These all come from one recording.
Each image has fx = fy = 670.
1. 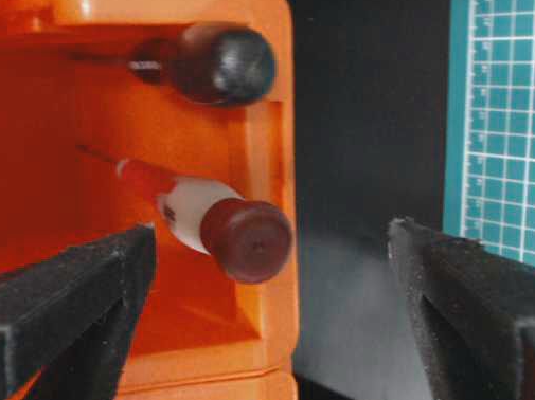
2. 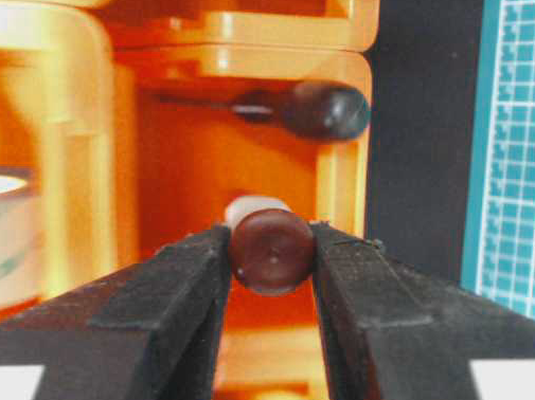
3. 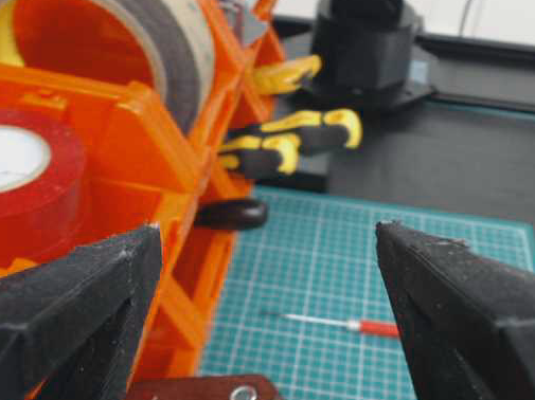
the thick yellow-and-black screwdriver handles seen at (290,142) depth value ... 43.5 cm.
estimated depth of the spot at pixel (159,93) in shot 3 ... 29.8 cm.
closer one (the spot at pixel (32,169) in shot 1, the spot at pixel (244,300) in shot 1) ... The spot at pixel (244,300) in shot 1.
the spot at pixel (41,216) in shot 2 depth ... 16.9 cm.
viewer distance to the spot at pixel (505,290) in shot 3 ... 9.6 cm.
